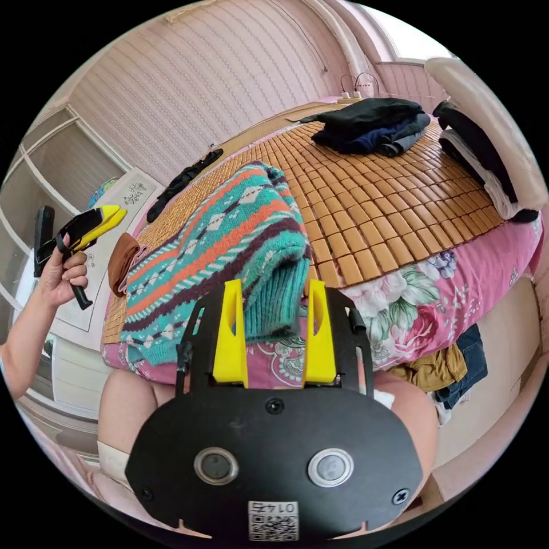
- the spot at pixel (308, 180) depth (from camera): 322 millimeters.
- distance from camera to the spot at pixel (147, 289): 353 millimeters.
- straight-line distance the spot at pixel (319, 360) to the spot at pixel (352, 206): 263 millimeters.
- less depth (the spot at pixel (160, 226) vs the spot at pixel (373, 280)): The spot at pixel (373, 280).
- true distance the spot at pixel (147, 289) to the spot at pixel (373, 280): 505 millimeters.
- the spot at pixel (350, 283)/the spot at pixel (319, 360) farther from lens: The spot at pixel (350, 283).
